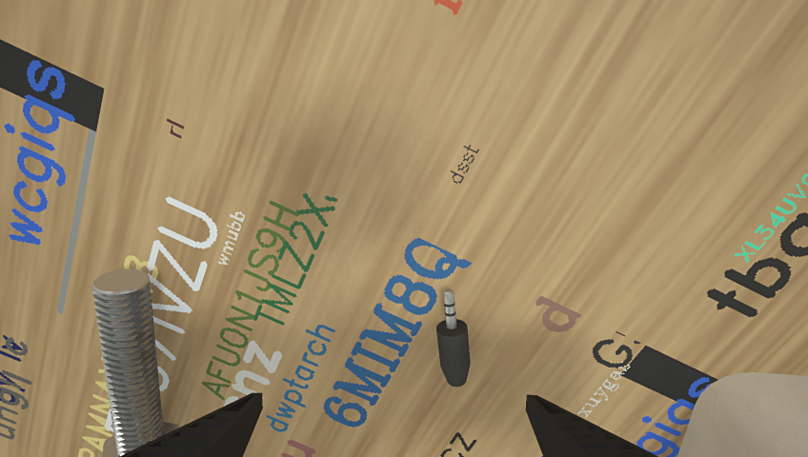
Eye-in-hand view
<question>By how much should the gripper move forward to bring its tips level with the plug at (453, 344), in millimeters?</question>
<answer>18 mm.</answer>
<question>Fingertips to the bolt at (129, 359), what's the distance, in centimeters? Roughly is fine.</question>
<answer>9 cm.</answer>
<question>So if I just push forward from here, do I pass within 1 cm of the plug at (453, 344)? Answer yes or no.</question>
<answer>No.</answer>
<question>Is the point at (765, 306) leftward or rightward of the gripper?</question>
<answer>Right.</answer>
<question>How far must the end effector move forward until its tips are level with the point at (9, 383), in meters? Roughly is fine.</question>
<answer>0.05 m.</answer>
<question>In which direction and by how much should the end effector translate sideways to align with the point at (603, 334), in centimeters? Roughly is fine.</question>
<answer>7 cm to the right.</answer>
